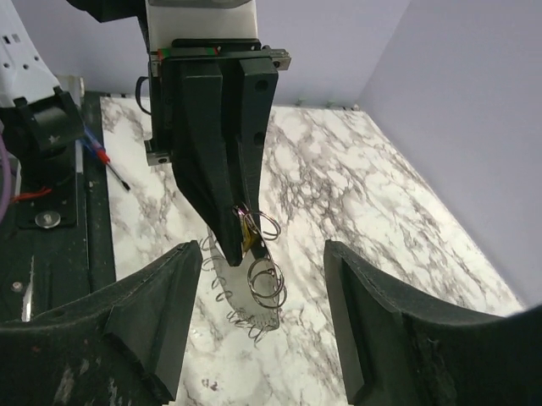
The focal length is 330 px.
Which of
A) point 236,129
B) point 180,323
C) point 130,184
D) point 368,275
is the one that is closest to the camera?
point 368,275

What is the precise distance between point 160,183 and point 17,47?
0.26m

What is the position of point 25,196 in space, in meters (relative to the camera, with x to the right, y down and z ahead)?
(-0.352, -0.012, 0.466)

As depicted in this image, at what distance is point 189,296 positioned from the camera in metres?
0.13

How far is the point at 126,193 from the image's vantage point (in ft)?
1.75

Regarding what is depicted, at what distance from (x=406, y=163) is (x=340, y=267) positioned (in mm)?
815

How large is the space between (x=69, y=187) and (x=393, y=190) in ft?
2.09

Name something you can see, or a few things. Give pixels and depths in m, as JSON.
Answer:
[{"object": "white arm casing", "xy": [17, 42], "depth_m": 0.369}]

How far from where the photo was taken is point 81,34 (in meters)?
0.63

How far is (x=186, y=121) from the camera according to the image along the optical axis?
176 millimetres

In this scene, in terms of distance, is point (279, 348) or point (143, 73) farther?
point (143, 73)

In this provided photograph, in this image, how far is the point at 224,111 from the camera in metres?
0.19

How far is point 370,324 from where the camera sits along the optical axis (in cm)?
8.0

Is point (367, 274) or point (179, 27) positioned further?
point (179, 27)

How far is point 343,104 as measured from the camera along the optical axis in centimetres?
101.2

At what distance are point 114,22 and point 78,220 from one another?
0.41 meters

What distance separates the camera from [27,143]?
1.336ft

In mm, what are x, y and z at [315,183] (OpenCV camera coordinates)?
(87, -45, 690)
